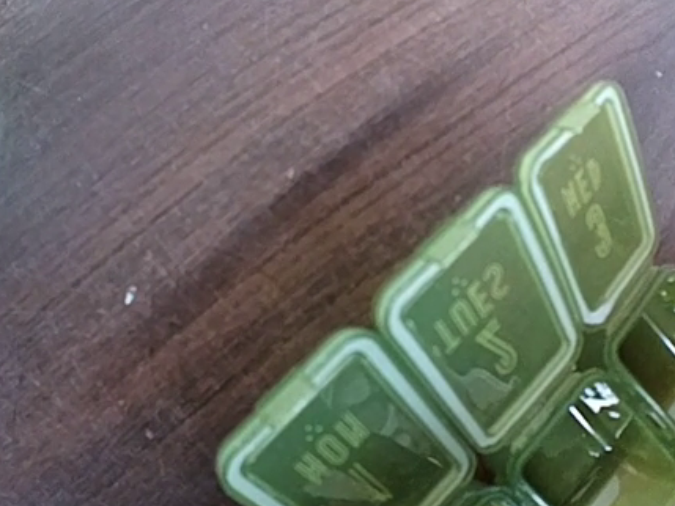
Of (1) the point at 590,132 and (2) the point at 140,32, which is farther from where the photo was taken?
(2) the point at 140,32

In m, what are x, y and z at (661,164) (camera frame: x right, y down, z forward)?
(0.086, -0.025, 0.122)

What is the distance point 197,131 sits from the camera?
0.112 meters

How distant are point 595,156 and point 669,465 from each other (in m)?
0.066

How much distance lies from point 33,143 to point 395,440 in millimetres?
101

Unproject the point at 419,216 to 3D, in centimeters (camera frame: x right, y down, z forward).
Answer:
(1.8, -0.8, 11.3)

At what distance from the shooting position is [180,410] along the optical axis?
101 mm

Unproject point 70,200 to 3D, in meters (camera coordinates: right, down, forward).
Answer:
(-0.059, -0.012, 0.107)

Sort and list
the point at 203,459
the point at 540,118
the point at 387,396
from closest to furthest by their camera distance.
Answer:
the point at 387,396
the point at 203,459
the point at 540,118

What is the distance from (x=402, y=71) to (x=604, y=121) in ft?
0.178

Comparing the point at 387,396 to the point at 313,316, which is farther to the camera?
the point at 313,316

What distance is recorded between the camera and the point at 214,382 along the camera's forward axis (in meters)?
0.103

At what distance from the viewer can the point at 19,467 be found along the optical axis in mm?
95

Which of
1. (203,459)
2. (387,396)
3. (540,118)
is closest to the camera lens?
(387,396)

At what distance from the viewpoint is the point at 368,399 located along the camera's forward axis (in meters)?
0.071

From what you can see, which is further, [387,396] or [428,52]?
[428,52]

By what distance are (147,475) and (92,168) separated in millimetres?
67

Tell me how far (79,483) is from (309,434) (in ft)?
0.206

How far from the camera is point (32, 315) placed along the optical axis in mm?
101

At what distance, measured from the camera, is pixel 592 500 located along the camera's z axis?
87 millimetres

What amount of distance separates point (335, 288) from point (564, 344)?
0.153 ft

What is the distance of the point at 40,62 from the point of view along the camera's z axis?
0.367ft

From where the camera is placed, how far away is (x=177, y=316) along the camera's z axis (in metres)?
0.104
